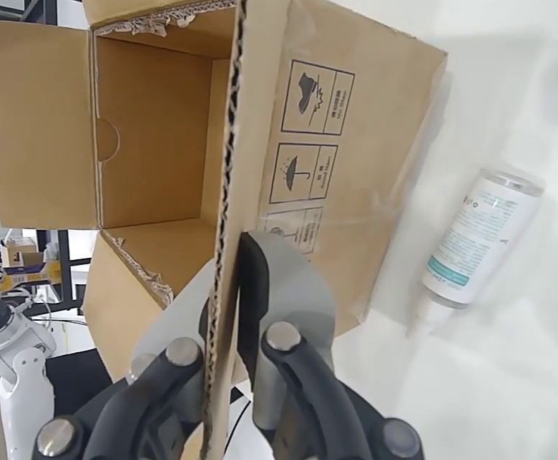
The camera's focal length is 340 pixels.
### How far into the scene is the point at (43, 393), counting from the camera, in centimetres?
58.1 centimetres

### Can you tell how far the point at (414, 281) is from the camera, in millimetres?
308 millimetres

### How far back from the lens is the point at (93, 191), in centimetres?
39.4 centimetres

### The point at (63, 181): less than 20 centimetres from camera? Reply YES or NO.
NO

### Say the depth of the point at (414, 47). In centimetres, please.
20.9 centimetres

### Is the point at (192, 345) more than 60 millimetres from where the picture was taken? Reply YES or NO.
YES

